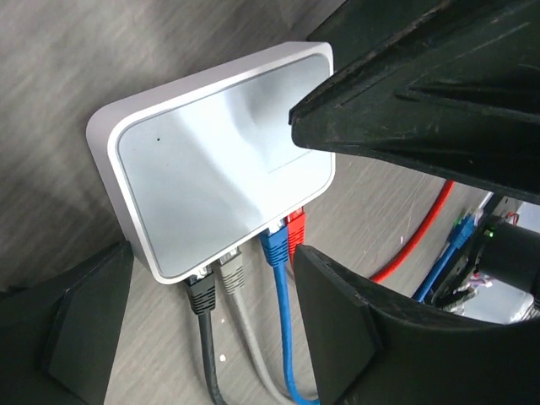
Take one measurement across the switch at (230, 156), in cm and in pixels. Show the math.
Real size ≈ 7.0 cm
Edges: (200, 72), (258, 233)
Size in pixels = √((258 − 200)² + (233 − 72)²) = 171 px
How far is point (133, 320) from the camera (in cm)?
16.6
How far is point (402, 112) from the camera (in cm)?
10.5
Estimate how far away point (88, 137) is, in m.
0.120
